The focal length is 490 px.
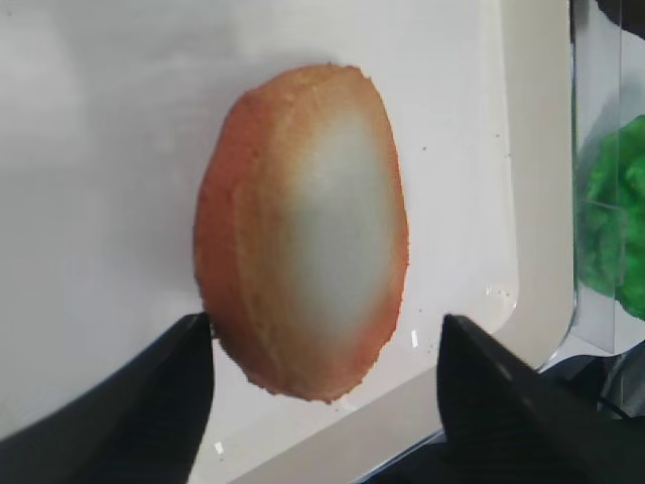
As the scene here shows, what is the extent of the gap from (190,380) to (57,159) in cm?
7.8

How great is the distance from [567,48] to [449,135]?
48mm

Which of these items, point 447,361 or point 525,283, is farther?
point 525,283

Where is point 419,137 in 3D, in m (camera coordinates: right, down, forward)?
(0.036, -0.031, 0.186)

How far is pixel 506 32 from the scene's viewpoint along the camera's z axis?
0.607ft

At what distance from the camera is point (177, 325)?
108 millimetres

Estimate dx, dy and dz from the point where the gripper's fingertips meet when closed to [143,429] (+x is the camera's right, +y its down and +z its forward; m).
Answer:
(-0.029, 0.004, -0.045)

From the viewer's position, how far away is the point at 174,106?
14.6 centimetres

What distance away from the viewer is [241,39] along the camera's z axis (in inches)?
5.84

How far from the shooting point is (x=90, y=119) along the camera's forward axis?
13.8 centimetres

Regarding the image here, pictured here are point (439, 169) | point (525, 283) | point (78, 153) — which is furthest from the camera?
point (525, 283)

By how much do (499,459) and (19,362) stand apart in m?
0.138

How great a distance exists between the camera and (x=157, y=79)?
14.2 cm

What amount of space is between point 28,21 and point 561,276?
21.3cm

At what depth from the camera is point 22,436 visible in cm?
6.8

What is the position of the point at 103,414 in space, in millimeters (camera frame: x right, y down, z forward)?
(-33, 29, 74)

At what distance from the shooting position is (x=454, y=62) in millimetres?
182

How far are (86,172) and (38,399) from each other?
7.5 centimetres

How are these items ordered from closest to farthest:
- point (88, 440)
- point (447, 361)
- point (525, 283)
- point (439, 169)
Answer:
point (88, 440)
point (447, 361)
point (439, 169)
point (525, 283)

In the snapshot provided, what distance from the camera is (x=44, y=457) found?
0.203ft

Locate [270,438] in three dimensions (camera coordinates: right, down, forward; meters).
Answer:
(-0.022, 0.089, 0.202)

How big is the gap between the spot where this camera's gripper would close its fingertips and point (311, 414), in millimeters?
102

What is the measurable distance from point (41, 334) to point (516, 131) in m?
0.184

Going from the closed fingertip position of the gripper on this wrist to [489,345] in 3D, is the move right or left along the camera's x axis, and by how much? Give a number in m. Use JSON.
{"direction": "right", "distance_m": 0.032}

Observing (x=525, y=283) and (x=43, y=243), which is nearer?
(x=43, y=243)

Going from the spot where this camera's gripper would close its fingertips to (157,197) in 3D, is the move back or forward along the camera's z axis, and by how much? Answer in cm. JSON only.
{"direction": "forward", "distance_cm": 3.1}

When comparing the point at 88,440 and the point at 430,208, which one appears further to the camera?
the point at 430,208
